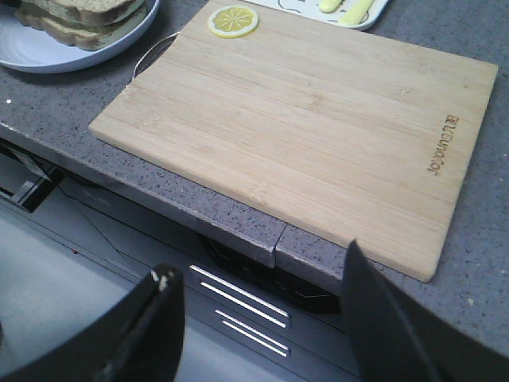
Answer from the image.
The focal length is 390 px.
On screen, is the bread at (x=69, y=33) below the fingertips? No.
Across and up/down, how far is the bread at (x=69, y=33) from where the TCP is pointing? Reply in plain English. Go 8.5 inches left and 2.8 inches up.
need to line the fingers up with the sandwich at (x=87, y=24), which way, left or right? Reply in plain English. I'd say left.
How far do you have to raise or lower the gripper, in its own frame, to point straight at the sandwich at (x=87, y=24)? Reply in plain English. 3.2 inches up in the wrist view.
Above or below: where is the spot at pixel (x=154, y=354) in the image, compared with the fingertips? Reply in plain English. The spot at pixel (x=154, y=354) appears below the fingertips in the image.
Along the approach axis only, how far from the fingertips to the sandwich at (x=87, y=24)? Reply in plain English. 14.7 inches in the pointing direction.
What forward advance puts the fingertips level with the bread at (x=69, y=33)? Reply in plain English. About 15.1 inches.
